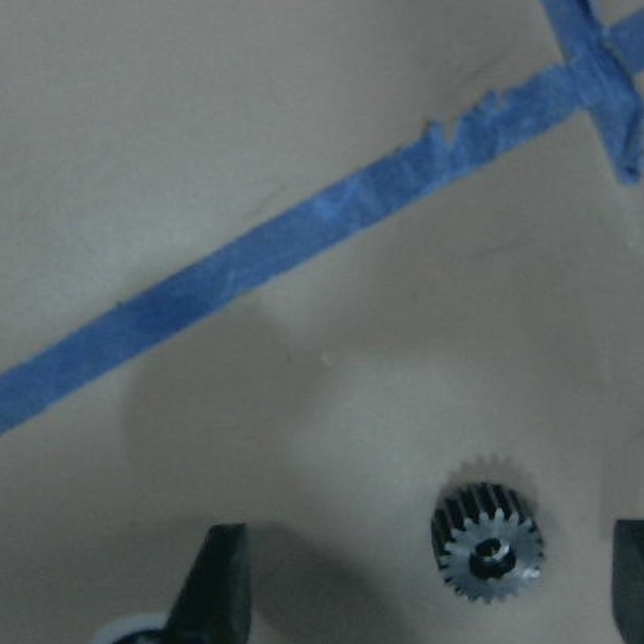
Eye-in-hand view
- Work out how far the small dark toothed bearing gear at (487, 541) is from the camera's viewpoint.
- Approx. 0.150 metres.
- How wide does the small dark toothed bearing gear at (487, 541) measure?
- Approx. 0.020 metres.
